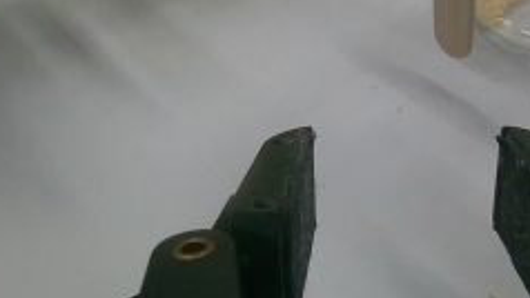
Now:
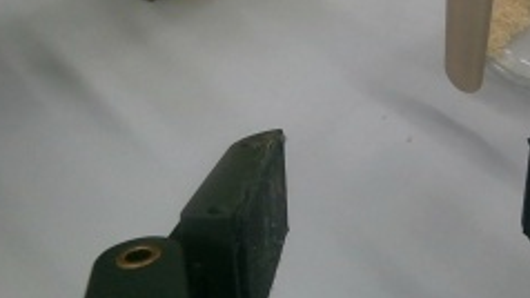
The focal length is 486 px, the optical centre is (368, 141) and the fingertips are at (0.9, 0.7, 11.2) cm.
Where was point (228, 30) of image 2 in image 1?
[224, 5]
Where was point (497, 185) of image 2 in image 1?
[490, 155]
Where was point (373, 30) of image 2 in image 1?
[368, 3]
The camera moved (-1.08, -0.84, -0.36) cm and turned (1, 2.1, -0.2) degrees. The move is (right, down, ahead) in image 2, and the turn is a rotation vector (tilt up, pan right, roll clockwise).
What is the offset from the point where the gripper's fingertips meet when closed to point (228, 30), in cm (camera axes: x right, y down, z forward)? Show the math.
Same point in image 1: (224, 5)
Lens distortion: small
With the camera's turn undone = (224, 5) rotated by (-1, -2.1, 0.2) degrees = (206, 12)
Parallax in x = 206 - 228 = -22 px
Pixels from centre = 206 - 368 = -162 px
Depth = (focal length * move right - pixels from centre * move ahead) / parallax = (486 * (-1.08) - (-162) * (-0.36)) / (-22) = (-524.88 - 58.32) / (-22) = -583.2 / (-22) = 26.5 cm
Right of the camera = (x - centre x) * depth / focal length = (228 - 368) * 26.5 / 486 = -7.6 cm
Down from the camera = (y - centre y) * depth / focal length = (30 - 141) * 26.5 / 486 = -6.1 cm
From the fingertips = (right, down, depth) - fingertips = (-7.6, -6.1, 26.5) - (0.9, 0.7, 11.2) = (-8.5, -6.8, 15.3) cm
If I closed now, would that point be between the fingertips? no
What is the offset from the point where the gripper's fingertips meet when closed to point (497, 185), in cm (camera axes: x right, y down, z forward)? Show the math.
Same point in image 1: (490, 155)
Lens distortion: small
With the camera's turn undone = (490, 155) rotated by (-1, -2.1, 0.2) degrees = (471, 164)
Parallax in x = 471 - 497 = -26 px
Pixels from centre = 471 - 368 = 103 px
Depth = (focal length * move right - pixels from centre * move ahead) / parallax = (486 * (-1.08) - 103 * (-0.36)) / (-26) = (-524.88 - (-37.08)) / (-26) = -487.8 / (-26) = 18.8 cm
Right of the camera = (x - centre x) * depth / focal length = (497 - 368) * 18.8 / 486 = 5.0 cm
Down from the camera = (y - centre y) * depth / focal length = (185 - 141) * 18.8 / 486 = 1.7 cm
From the fingertips = (right, down, depth) - fingertips = (5.0, 1.7, 18.8) - (0.9, 0.7, 11.2) = (4.1, 1.0, 7.6) cm
If I closed now, would that point be between the fingertips? no
